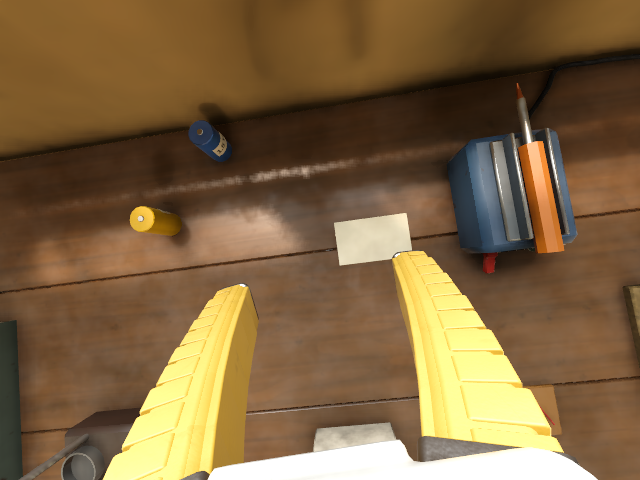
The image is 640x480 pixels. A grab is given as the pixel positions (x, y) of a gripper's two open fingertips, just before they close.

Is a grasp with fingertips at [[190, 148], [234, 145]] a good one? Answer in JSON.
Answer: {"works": true}

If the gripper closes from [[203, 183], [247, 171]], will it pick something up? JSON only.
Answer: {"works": false, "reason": "misses"}

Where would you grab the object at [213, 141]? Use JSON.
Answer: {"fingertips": [[185, 144], [239, 141]]}

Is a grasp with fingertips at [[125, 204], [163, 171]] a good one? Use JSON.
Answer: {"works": false, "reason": "misses"}

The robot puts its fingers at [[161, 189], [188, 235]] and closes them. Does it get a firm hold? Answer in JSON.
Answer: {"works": false, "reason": "slips"}

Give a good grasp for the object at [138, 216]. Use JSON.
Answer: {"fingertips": [[153, 241], [162, 202]]}

